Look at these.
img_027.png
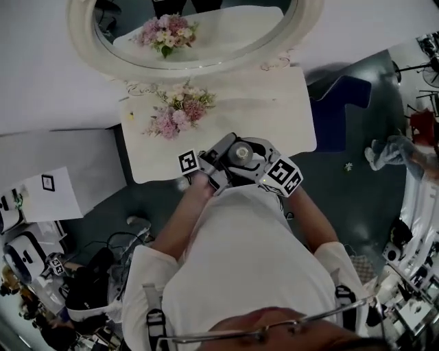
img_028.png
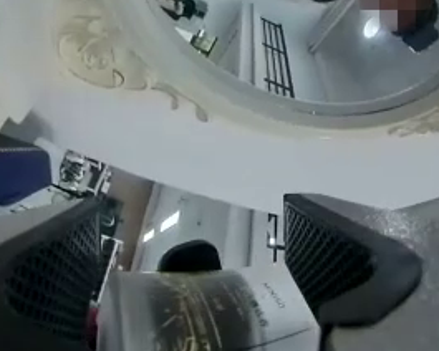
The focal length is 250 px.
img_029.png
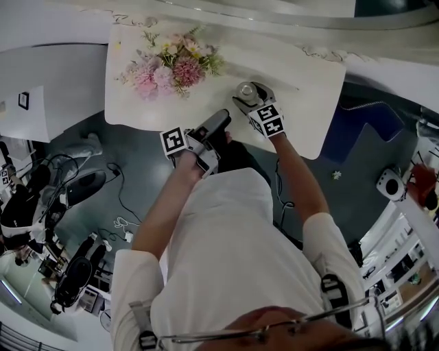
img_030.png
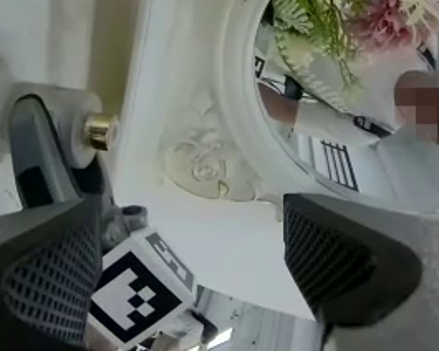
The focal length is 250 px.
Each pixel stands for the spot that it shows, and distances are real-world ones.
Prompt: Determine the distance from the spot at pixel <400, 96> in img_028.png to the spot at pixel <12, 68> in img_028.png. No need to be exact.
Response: 66 centimetres

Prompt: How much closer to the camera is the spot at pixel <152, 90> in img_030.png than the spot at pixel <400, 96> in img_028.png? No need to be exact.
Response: 12 centimetres

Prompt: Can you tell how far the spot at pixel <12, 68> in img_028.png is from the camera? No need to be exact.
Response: 26 centimetres

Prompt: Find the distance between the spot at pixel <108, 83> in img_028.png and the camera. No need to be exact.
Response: 39 centimetres

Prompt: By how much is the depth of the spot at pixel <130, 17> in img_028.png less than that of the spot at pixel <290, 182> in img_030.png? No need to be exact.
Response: 14 centimetres

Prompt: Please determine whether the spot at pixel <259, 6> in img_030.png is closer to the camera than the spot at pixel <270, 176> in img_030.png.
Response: Yes

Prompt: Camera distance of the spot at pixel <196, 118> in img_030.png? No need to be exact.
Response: 37 centimetres

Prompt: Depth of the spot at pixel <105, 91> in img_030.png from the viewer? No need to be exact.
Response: 32 centimetres

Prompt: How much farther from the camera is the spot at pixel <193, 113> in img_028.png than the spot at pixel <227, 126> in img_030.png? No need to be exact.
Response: 8 centimetres

